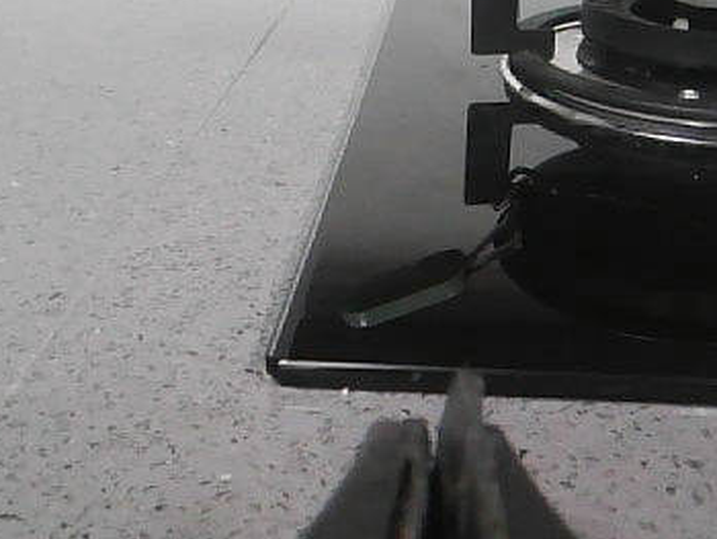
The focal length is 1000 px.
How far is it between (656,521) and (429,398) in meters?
0.063

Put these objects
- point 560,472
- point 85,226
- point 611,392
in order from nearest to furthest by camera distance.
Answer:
point 560,472, point 611,392, point 85,226

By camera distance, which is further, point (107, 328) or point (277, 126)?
point (277, 126)

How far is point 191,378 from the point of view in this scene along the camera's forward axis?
0.827 ft

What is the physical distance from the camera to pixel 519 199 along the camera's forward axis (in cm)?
33.0

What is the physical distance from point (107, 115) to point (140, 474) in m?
0.232

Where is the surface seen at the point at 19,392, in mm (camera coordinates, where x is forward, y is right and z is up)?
(250, -81, -29)

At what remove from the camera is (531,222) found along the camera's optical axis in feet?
1.032

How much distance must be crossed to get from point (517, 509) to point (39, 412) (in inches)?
6.72

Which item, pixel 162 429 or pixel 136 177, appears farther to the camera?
pixel 136 177

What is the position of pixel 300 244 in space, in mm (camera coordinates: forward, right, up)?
(316, -18, 8)

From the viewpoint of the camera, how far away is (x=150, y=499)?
0.214m

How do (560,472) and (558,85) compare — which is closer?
(560,472)

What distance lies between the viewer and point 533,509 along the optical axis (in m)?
0.097

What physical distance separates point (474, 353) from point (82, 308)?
0.109 meters

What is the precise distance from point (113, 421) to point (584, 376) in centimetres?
11.2

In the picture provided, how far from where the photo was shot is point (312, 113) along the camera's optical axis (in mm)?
420

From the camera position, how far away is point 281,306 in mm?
277

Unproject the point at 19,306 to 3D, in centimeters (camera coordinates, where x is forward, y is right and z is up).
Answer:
(28.5, -9.2, -1.0)

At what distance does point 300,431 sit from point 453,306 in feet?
0.203

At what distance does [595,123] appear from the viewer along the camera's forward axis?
15.06 inches

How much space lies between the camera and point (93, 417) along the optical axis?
0.240 meters

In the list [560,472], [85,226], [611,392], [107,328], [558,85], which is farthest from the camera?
[558,85]
